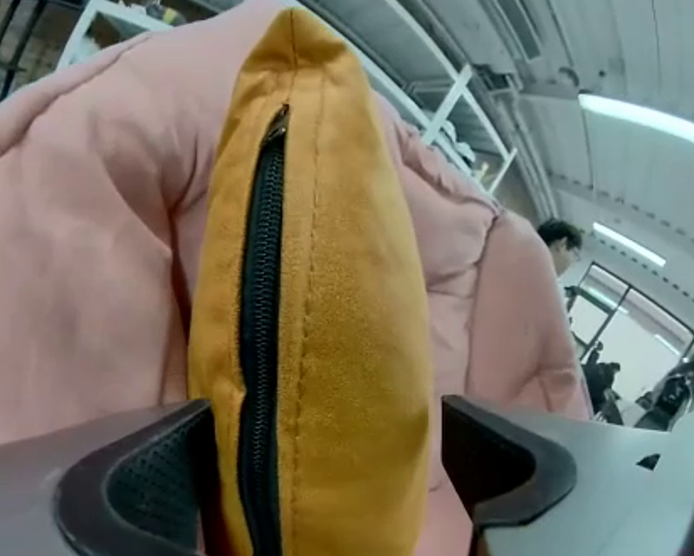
in the picture how much farther away the point at [538, 106] is than the point at [239, 434]
(in cm)
=> 216.6
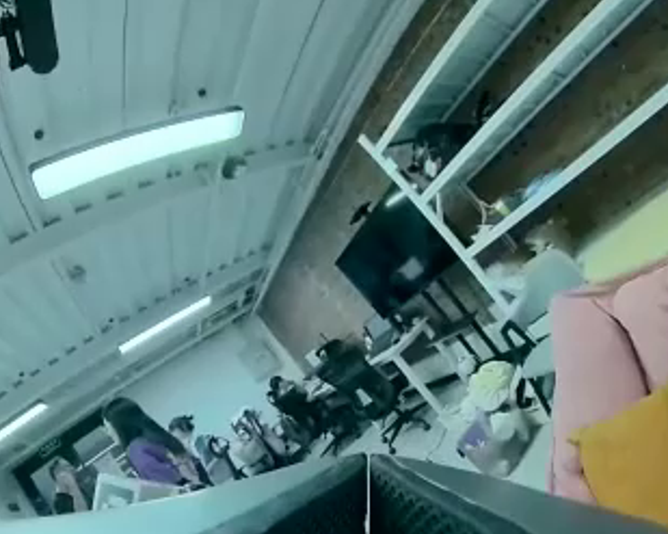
in the picture how much farther away the point at [379, 359] is than the point at [228, 11]
(in cm)
=> 120.7
